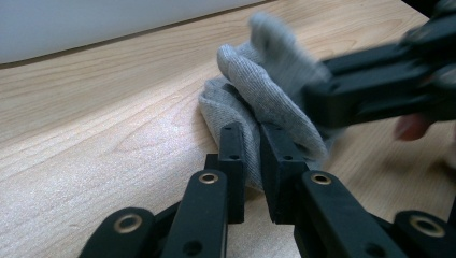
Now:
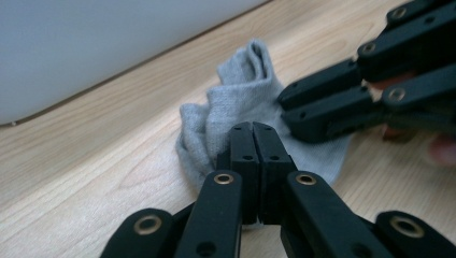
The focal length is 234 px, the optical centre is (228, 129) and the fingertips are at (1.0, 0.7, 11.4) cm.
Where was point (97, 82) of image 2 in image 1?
[94, 41]
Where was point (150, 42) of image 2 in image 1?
[156, 12]
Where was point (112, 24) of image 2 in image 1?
out of view
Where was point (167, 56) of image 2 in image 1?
[169, 31]
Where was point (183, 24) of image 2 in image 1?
[191, 2]
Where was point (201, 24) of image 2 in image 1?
[207, 7]
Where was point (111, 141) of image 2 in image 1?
[107, 103]
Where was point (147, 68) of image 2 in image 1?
[148, 38]
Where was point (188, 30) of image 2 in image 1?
[194, 10]
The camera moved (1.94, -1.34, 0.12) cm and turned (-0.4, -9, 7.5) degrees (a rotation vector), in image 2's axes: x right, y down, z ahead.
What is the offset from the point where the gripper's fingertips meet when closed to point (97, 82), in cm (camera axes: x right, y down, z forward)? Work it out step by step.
Match in image 1: (94, 41)
Lens distortion: small
With the camera's turn undone = (94, 41) rotated by (0.4, 9, -7.5) degrees = (129, 60)
Parallax in x = 129 − 97 = 32 px
Pixels from centre = 129 − 228 = -99 px
Depth = (focal length × move right − pixels from centre × move ahead) ÷ parallax = (234 × 1.94 − (-99) × 0.12) ÷ 32 = (453.96 − (-11.88)) ÷ 32 = 465.84 ÷ 32 = 14.6 cm
Right of the camera = (x − centre x) × depth ÷ focal length = (97 − 228) × 14.6 ÷ 234 = -8.2 cm
Down from the camera = (y − centre y) × depth ÷ focal length = (82 − 129) × 14.6 ÷ 234 = -2.9 cm
From the fingertips = (right, down, depth) − fingertips = (-8.2, -2.9, 14.6) − (1.0, 0.7, 11.4) = (-9.2, -3.6, 3.2) cm
Between the fingers? no
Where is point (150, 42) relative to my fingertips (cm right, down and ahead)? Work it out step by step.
Match in image 1: (156, 12)
Lens distortion: small
With the camera's turn undone = (156, 12) rotated by (0.4, 9, -7.5) degrees = (180, 22)
Parallax in x = 180 − 150 = 30 px
Pixels from centre = 180 − 228 = -48 px
Depth = (focal length × move right − pixels from centre × move ahead) ÷ parallax = (234 × 1.94 − (-48) × 0.12) ÷ 30 = (453.96 − (-5.76)) ÷ 30 = 459.72 ÷ 30 = 15.3 cm
Right of the camera = (x − centre x) × depth ÷ focal length = (150 − 228) × 15.3 ÷ 234 = -5.1 cm
Down from the camera = (y − centre y) × depth ÷ focal length = (42 − 129) × 15.3 ÷ 234 = -5.7 cm
From the fingertips = (right, down, depth) − fingertips = (-5.1, -5.7, 15.3) − (1.0, 0.7, 11.4) = (-6.1, -6.4, 3.9) cm
Between the fingers? no
